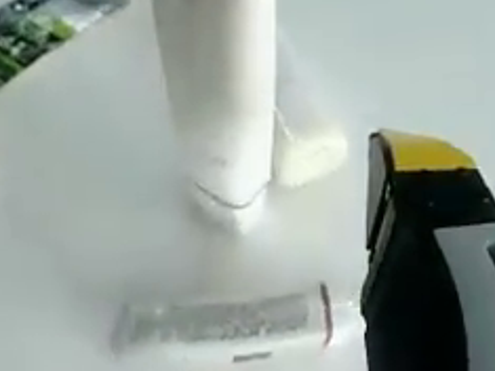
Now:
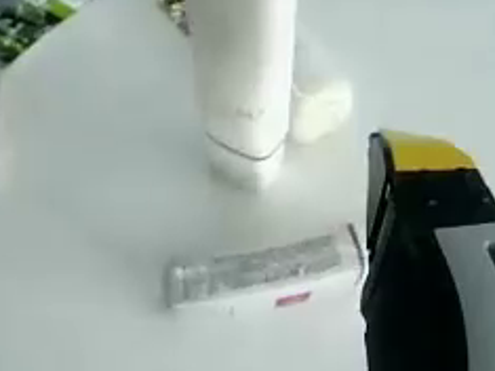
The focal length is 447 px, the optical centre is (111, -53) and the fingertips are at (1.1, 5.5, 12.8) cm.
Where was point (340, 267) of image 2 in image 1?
[305, 329]
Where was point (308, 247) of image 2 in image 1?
[273, 305]
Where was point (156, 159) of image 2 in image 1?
[138, 192]
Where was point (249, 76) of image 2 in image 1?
[222, 123]
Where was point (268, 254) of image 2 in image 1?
[230, 309]
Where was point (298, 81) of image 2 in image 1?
[288, 122]
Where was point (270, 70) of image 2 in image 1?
[245, 117]
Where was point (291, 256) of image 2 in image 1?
[254, 313]
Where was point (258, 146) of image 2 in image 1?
[234, 194]
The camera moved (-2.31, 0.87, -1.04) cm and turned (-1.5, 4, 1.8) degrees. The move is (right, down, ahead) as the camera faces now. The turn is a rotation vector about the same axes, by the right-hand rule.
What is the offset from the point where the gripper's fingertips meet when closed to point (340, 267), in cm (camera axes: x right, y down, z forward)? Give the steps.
Match in image 1: (305, 329)
Lens distortion: large, but it mostly cancels out here
Without the rotation = (305, 329) rotated by (1.5, -4, -1.8) degrees = (276, 294)
Shift in x = 276 - 340 = -64 px
Pixels from centre = 276 - 111 = 165 px
Depth = (focal length · move right - pixels from centre · move ahead) / shift = (447 · (-2.31) - 165 · (-1.04)) / (-64) = (-1032.57 - (-171.6)) / (-64) = -860.97 / (-64) = 13.5 cm
Right of the camera ≈ 9.8 cm
Down from the camera ≈ 13.6 cm
Offset = (right, down, depth) - fingertips = (9.8, 13.6, 13.5) - (1.1, 5.5, 12.8) = (8.7, 8.1, 0.7) cm
If I closed now, would that point be between the fingertips? no
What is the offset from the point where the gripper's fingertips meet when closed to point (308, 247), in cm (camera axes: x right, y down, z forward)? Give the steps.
Match in image 1: (273, 305)
Lens distortion: large, but it mostly cancels out here
Without the rotation = (273, 305) rotated by (1.5, -4, -1.8) degrees = (246, 274)
Shift in x = 246 - 308 = -62 px
Pixels from centre = 246 - 111 = 135 px
Depth = (focal length · move right - pixels from centre · move ahead) / shift = (447 · (-2.31) - 135 · (-1.04)) / (-62) = (-1032.57 - (-140.4)) / (-62) = -892.17 / (-62) = 14.4 cm
Right of the camera ≈ 8.4 cm
Down from the camera ≈ 12.7 cm
Offset = (right, down, depth) - fingertips = (8.4, 12.7, 14.4) - (1.1, 5.5, 12.8) = (7.3, 7.2, 1.6) cm
If I closed now, would that point be between the fingertips? no
